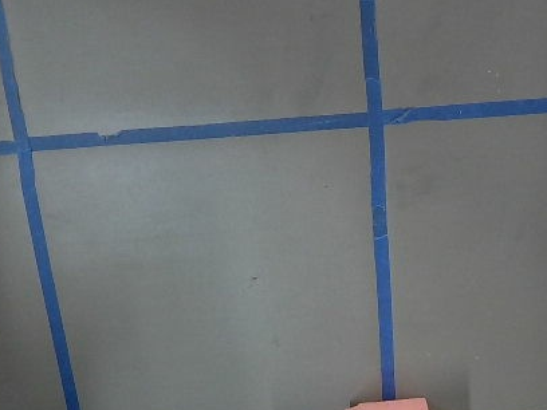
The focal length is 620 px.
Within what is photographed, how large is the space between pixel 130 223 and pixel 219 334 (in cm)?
10.5

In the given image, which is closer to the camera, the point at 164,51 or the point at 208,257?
the point at 164,51

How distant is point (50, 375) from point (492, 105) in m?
0.385

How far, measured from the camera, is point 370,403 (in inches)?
18.33

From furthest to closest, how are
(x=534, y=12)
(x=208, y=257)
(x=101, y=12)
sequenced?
(x=208, y=257) → (x=101, y=12) → (x=534, y=12)

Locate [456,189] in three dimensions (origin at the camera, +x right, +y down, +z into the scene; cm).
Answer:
(12.6, -1.1, 42.3)

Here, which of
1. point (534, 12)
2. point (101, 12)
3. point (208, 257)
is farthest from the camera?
point (208, 257)

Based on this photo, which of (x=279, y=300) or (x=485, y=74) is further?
(x=279, y=300)

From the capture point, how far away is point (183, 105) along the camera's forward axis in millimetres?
430

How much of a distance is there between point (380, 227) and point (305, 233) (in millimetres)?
53

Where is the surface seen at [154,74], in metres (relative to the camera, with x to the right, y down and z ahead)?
(-0.079, -0.088, 0.427)

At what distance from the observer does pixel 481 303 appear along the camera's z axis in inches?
17.38

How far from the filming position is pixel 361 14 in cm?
40.2

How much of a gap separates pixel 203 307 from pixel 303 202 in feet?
0.361

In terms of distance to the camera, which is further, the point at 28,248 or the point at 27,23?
the point at 28,248

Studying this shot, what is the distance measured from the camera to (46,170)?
45.3 centimetres

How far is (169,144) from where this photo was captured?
43.8 cm

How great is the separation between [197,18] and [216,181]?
10.9cm

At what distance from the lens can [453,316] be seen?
0.446 meters

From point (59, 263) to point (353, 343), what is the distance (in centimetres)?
22.4

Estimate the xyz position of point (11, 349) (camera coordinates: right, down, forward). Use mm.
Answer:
(-199, 110, 493)

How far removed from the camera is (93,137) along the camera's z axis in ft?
1.453

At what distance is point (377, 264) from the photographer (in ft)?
1.454
